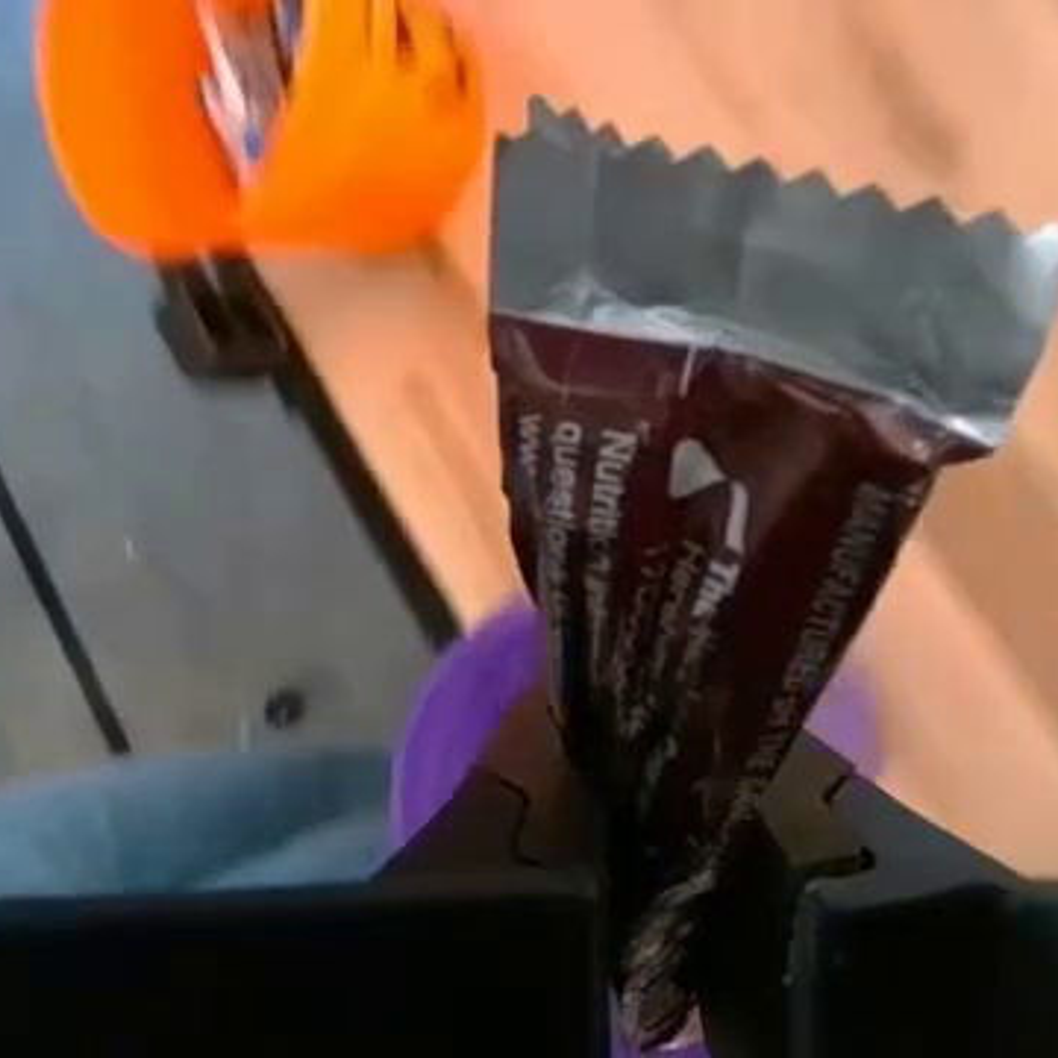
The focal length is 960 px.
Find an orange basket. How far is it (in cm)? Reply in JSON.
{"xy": [380, 127], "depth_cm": 34.0}
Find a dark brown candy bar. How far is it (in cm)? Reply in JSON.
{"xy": [765, 336], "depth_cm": 6.0}
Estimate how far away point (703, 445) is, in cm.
6.2
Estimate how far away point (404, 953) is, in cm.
3.5
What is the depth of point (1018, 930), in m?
0.04
